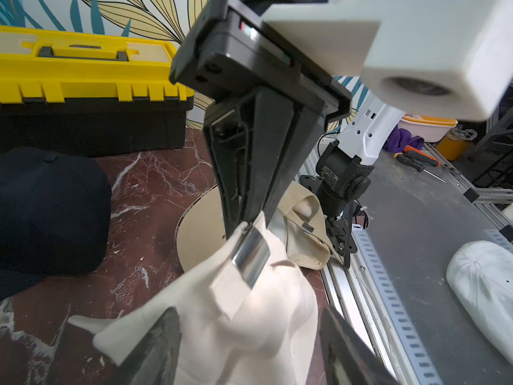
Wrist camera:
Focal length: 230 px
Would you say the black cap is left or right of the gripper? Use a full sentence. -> The black cap is positioned to the gripper's left.
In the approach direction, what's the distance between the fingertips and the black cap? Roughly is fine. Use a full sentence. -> Along the gripper's pointing direction, the black cap lies ahead of the fingertips by 6 inches.
